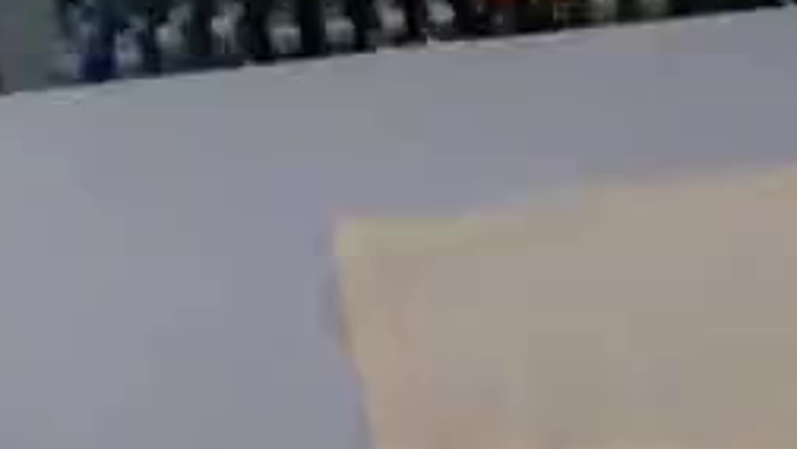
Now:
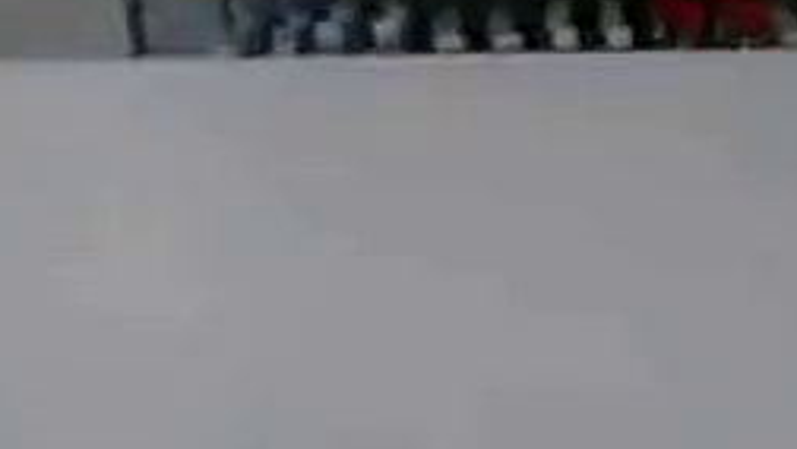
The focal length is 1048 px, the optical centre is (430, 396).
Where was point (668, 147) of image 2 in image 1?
[466, 127]
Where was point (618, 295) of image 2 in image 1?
[429, 253]
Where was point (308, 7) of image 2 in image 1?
[145, 11]
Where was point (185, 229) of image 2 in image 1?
[76, 241]
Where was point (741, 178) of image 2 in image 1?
[524, 147]
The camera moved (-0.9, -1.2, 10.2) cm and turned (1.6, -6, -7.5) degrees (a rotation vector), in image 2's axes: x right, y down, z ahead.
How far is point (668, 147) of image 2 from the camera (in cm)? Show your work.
Same point in image 1: (466, 127)
Lens distortion: small
Without the rotation = (466, 127) rotated by (-1.6, 6, 7.5) degrees = (609, 169)
Disparity in x = 609 - 668 = -59 px
Pixels from centre = 609 - 430 = 179 px
Depth = (focal length × move right - pixels from centre × move ahead) / disparity = (1048 × (-0.9) - 179 × 10.2) / (-59) = (-943.2 - 1825.8) / (-59) = -2769 / (-59) = 46.9 cm
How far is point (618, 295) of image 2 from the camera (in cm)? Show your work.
Same point in image 1: (429, 253)
Lens distortion: small
Without the rotation = (429, 253) rotated by (-1.6, 6, 7.5) degrees = (556, 290)
Disparity in x = 556 - 618 = -62 px
Pixels from centre = 556 - 430 = 126 px
Depth = (focal length × move right - pixels from centre × move ahead) / disparity = (1048 × (-0.9) - 126 × 10.2) / (-62) = (-943.2 - 1285.2) / (-62) = -2228.4 / (-62) = 35.9 cm
